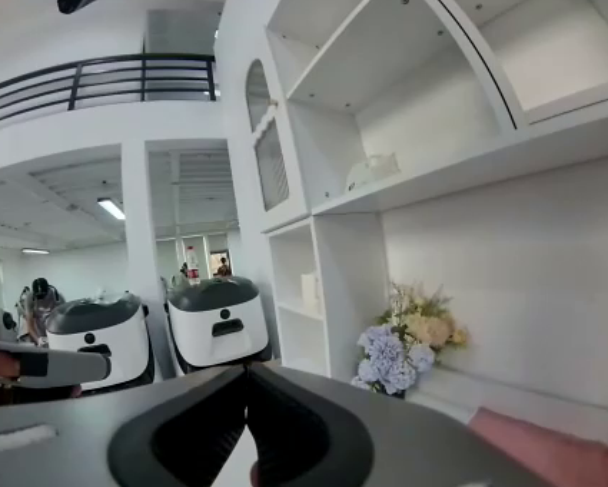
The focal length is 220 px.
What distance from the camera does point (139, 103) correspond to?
1483 mm

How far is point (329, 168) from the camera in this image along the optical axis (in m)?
0.580

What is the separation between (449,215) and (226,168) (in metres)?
2.896

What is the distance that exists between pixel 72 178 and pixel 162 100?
176.1cm

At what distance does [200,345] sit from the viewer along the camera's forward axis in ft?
3.127

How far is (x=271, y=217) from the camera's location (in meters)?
0.698

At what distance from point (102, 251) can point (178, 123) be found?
416.6 centimetres

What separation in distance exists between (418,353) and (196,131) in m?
2.224

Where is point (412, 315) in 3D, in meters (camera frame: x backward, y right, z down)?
(-0.508, 0.272, 0.170)

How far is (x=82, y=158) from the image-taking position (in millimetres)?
1355

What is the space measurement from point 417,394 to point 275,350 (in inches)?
42.06

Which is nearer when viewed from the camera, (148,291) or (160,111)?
(148,291)

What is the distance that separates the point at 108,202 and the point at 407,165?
3.502 m

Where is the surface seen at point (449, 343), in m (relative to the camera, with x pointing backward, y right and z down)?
(-0.460, 0.358, 0.224)

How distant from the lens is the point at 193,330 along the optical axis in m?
0.961

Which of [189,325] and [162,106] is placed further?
[162,106]

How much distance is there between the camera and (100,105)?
1.455 m

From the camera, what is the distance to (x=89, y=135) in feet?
4.096

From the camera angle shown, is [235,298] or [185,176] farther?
[185,176]

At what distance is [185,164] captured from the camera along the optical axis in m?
2.400

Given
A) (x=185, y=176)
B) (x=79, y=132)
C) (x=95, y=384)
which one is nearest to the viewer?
(x=95, y=384)

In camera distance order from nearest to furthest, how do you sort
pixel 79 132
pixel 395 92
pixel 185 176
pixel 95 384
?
pixel 395 92, pixel 95 384, pixel 79 132, pixel 185 176

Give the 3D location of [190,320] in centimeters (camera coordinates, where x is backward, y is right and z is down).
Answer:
(-96.9, -57.4, 39.8)
